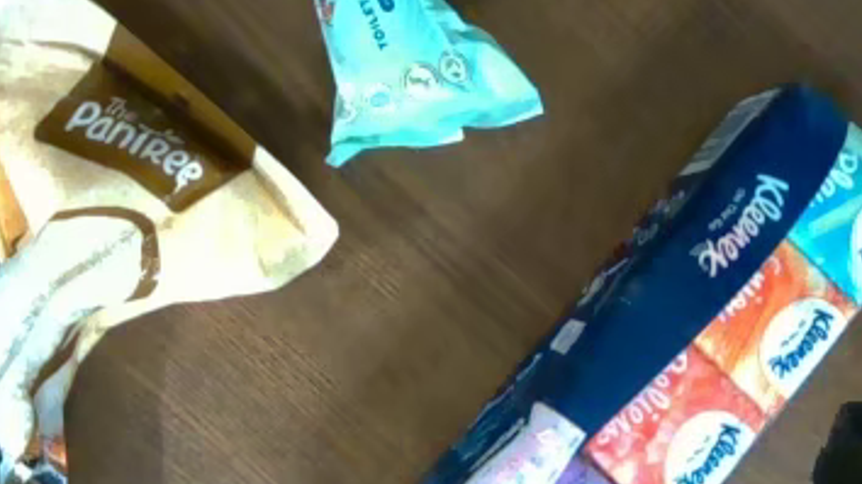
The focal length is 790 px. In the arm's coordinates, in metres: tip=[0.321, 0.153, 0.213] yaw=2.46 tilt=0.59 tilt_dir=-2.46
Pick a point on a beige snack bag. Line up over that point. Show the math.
Beige snack bag: at (154, 217)
Spot straight below the gripper: (361, 322)
Offset right in the image: about -0.073 m
Offset up in the image: about 0.037 m
Image right, in the arm's axes = (cos(yaw), sin(yaw)) = (cos(2.46), sin(2.46)) = (-0.777, 0.630)
Image up, in the arm's axes = (-sin(yaw), cos(yaw)) = (-0.630, -0.777)
Move = offset right * image right + offset up * image up = -0.073 * (-0.777, 0.630) + 0.037 * (-0.630, -0.777) = (0.033, -0.075) m
New position = tip + move = (0.321, 0.153) + (0.033, -0.075) = (0.354, 0.078) m
Distance to move = sqrt(0.033^2 + (-0.075)^2) = 0.082 m
Lined up before moving (within 0.02 m)? 0.082 >= 0.02, so no
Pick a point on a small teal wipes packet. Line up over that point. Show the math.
Small teal wipes packet: at (429, 81)
Spot straight below the gripper: (361, 322)
Offset right in the image: about 0.020 m
Offset up in the image: about 0.087 m
Image right, in the arm's axes = (cos(yaw), sin(yaw)) = (cos(2.46), sin(2.46)) = (-0.777, 0.630)
Image up, in the arm's axes = (-sin(yaw), cos(yaw)) = (-0.630, -0.777)
Move = offset right * image right + offset up * image up = 0.020 * (-0.777, 0.630) + 0.087 * (-0.630, -0.777) = (-0.070, -0.055) m
New position = tip + move = (0.321, 0.153) + (-0.070, -0.055) = (0.251, 0.098) m
Distance to move = sqrt((-0.070)^2 + (-0.055)^2) = 0.089 m
Lined up before moving (within 0.02 m)? 0.089 >= 0.02, so no
